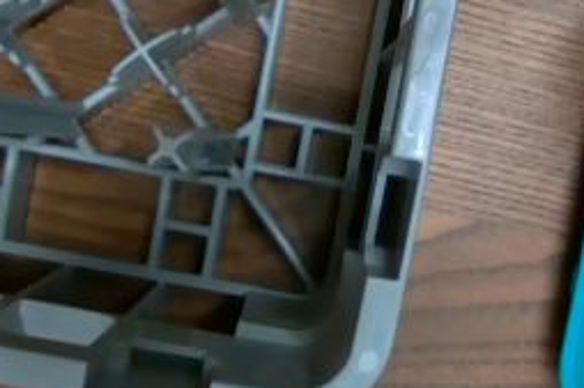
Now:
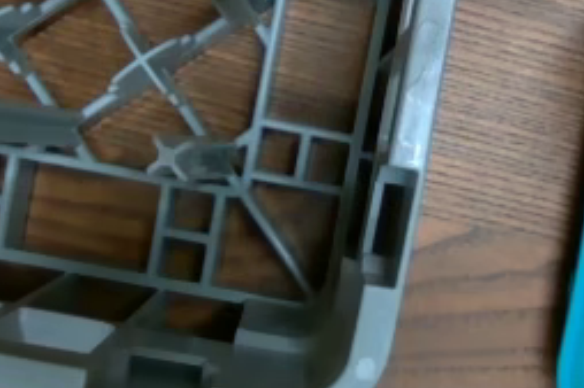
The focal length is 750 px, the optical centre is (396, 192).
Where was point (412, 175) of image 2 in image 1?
[415, 166]
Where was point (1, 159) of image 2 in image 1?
[0, 151]
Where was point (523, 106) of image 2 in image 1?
[526, 98]
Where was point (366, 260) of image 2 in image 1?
[369, 252]
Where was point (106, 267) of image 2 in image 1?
[107, 259]
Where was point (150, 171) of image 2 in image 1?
[151, 162]
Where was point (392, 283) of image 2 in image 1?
[394, 275]
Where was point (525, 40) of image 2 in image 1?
[528, 31]
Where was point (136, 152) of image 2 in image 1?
[137, 144]
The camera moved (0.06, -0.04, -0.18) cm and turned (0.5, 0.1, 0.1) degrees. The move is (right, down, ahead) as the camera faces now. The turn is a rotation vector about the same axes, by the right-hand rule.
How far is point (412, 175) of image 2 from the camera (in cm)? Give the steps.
Match in image 1: (415, 166)
Lens distortion: small
With the camera's turn undone = (415, 166) rotated by (-0.5, -0.1, -0.1) degrees = (414, 173)
Shift in x = 414 - 412 = 2 px, too small to triangulate
Estimated depth ≈ 17.3 cm
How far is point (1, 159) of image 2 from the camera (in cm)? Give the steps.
Match in image 1: (0, 151)
Lens distortion: small
With the camera's turn undone = (0, 151) rotated by (-0.5, -0.1, -0.1) degrees = (-2, 158)
Shift in x = -2 - 1 = -3 px, too small to triangulate
Estimated depth ≈ 27.2 cm
